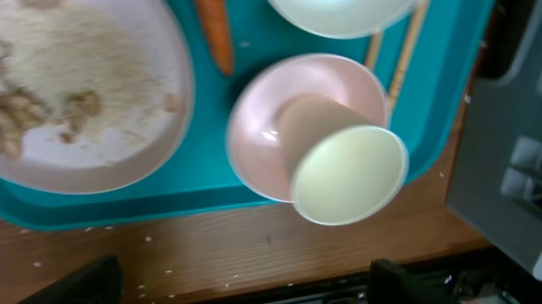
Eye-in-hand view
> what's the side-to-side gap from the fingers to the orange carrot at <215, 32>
20 mm left
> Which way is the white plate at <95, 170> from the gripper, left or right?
left
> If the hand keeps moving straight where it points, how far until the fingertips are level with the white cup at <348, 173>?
99 mm
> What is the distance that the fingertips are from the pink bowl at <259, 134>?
167 mm
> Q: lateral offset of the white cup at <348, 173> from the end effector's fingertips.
66 mm right
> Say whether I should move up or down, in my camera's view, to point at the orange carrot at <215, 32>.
up
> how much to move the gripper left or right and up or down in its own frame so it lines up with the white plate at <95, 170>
129 mm left, 46 mm down
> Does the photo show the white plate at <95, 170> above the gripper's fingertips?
yes
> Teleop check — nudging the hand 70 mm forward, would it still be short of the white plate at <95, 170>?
yes
